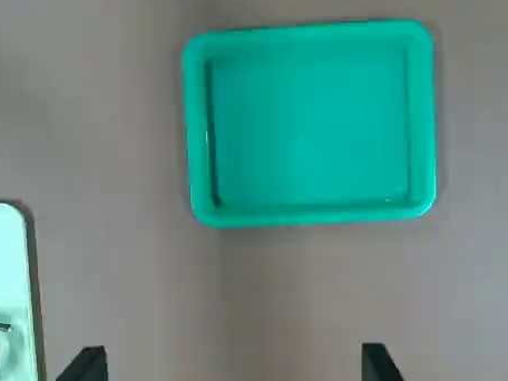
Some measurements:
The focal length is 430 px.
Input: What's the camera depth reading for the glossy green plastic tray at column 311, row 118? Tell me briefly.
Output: Approximately 60.7 centimetres.
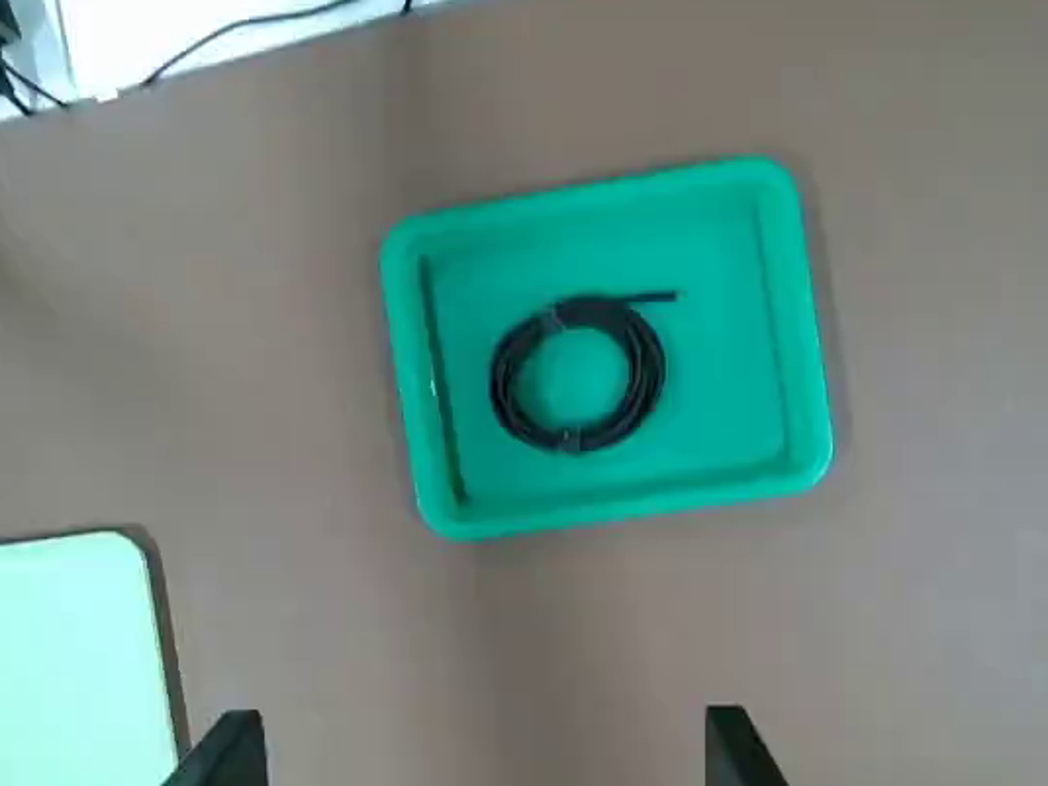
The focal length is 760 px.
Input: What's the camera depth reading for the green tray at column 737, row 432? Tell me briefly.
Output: Approximately 62.3 centimetres.
